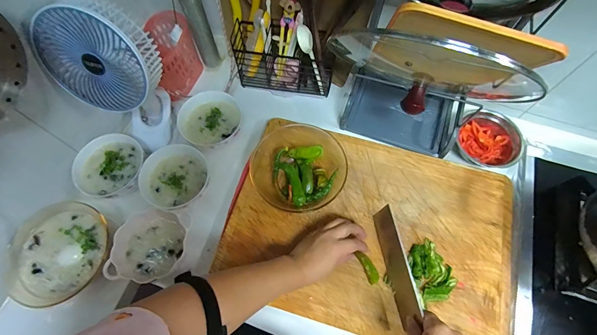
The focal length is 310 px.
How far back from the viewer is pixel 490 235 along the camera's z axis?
1.808ft

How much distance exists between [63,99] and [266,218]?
0.410 meters

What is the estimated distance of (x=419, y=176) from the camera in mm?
596

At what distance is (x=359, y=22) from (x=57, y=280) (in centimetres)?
67.8

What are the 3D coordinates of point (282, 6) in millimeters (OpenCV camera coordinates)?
(-30, -306, 582)

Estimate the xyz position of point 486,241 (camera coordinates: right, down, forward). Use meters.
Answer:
(0.336, 0.132, 0.547)

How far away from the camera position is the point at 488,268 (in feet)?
1.729

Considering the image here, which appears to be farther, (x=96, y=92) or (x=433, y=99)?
(x=433, y=99)

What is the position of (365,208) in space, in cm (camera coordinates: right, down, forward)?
(12.5, 7.8, 57.3)

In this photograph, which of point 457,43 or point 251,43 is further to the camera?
point 251,43

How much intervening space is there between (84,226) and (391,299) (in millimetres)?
536

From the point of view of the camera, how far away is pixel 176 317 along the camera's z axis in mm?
323

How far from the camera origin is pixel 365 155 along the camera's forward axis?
2.029 feet

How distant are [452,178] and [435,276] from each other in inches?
7.54

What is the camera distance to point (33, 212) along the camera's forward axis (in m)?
0.533

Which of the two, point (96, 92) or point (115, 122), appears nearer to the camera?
point (96, 92)

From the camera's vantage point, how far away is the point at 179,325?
0.324 m

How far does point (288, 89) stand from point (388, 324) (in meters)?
0.500

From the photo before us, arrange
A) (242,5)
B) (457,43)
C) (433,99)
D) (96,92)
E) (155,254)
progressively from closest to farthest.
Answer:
(457,43) < (96,92) < (155,254) < (242,5) < (433,99)

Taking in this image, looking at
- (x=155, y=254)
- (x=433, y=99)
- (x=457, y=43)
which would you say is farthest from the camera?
(x=433, y=99)

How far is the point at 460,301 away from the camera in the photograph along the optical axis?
51.1 centimetres

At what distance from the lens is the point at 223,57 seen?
2.444 feet

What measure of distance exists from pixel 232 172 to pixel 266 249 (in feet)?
0.607
